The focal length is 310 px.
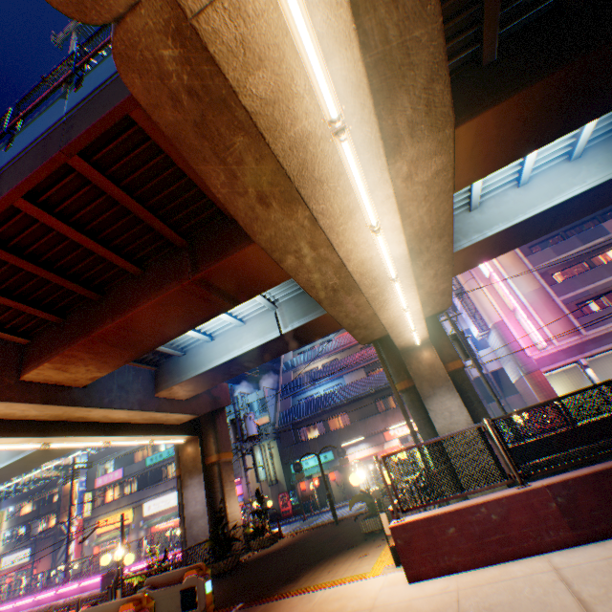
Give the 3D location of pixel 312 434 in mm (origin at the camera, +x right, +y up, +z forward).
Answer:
(602, -12465, 29656)

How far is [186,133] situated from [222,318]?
9480 mm

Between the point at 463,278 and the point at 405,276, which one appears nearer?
the point at 405,276

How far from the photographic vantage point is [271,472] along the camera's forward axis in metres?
31.1

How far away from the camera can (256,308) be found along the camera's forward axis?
13.5m

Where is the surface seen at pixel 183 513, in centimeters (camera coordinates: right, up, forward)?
(-688, -1165, 1714)

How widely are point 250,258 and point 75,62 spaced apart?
20.6 feet

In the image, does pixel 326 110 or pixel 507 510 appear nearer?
pixel 326 110

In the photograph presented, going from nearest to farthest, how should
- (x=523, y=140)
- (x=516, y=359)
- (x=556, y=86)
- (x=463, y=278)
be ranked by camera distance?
(x=556, y=86) < (x=523, y=140) < (x=516, y=359) < (x=463, y=278)

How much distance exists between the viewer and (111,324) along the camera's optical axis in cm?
915

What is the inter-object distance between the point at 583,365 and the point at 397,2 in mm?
27962

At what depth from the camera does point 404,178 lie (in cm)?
631

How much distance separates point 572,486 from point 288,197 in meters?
7.36

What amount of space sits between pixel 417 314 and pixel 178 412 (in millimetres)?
12419

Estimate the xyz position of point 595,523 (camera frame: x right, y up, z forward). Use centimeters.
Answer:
(486, -365, 514)

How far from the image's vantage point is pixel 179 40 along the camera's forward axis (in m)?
4.14

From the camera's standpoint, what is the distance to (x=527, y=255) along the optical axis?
26.6 metres

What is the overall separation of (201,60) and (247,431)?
21658 millimetres

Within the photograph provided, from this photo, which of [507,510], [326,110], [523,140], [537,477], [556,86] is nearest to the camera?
[326,110]

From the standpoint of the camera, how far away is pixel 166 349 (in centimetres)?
1384

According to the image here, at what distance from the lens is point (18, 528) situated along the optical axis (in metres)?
45.2

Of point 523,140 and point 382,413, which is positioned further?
point 382,413

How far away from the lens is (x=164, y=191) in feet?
25.6
